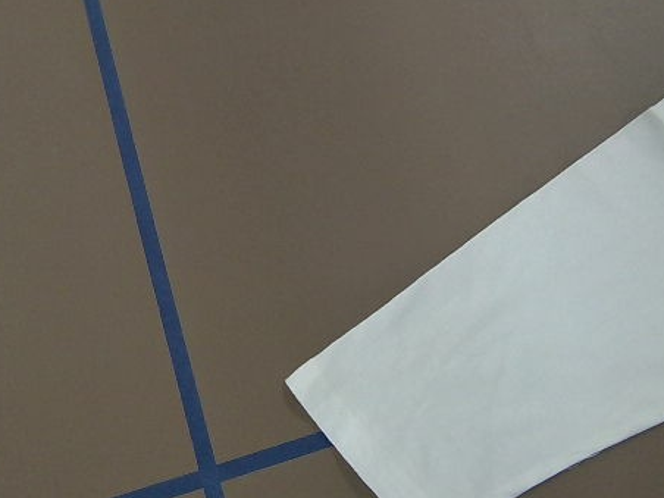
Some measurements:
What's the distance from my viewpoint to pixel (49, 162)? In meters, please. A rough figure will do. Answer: 0.43
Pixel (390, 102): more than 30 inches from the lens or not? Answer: No.
